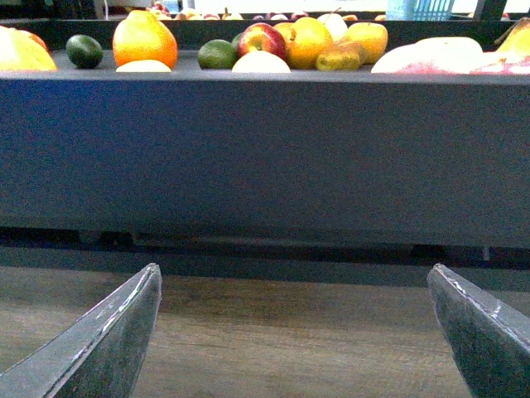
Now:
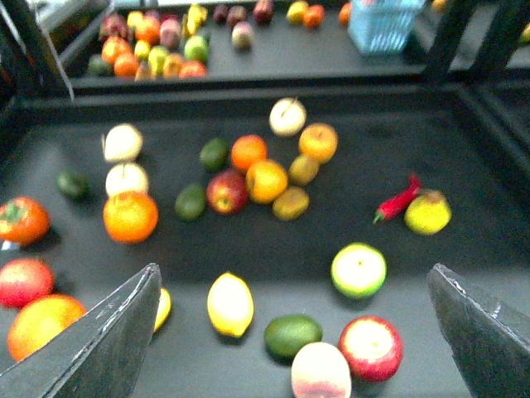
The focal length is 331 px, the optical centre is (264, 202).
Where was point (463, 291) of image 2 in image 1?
on the gripper
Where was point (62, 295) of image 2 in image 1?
hidden
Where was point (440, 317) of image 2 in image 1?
on the gripper
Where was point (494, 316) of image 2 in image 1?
on the gripper
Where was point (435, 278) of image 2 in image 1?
on the gripper
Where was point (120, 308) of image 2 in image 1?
on the gripper
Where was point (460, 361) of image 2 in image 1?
on the gripper
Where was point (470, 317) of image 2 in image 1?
on the gripper
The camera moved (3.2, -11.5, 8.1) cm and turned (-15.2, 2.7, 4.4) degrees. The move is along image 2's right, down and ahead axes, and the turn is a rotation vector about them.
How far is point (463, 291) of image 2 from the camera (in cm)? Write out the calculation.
Match in image 1: it moves with the camera, so can't triangulate
Depth by eye ≈ 8.4 cm
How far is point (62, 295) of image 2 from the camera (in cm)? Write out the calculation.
Match in image 1: hidden, so can't triangulate
Depth by eye ≈ 56.1 cm
